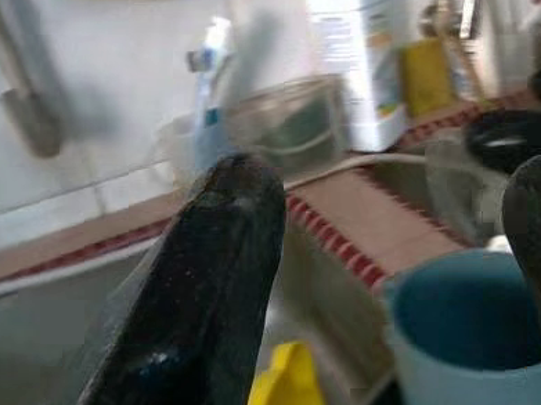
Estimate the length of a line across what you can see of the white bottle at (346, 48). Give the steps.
True span ~ 8.0 cm
Opposite edges: (321, 52), (392, 43)
Apparent span = sqrt((392 - 321)**2 + (52 - 43)**2) = 72 px
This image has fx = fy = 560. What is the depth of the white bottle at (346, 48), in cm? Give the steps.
Distance from the camera = focal length * true span / apparent span = 560 * 8.0 / 72 = 62.2 cm
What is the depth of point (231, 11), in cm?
60.8
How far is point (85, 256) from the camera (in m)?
0.52
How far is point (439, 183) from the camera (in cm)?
60.8
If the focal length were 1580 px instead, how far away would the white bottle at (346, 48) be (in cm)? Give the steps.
Distance from the camera = focal length * true span / apparent span = 1580 * 8.0 / 72 = 175.6 cm
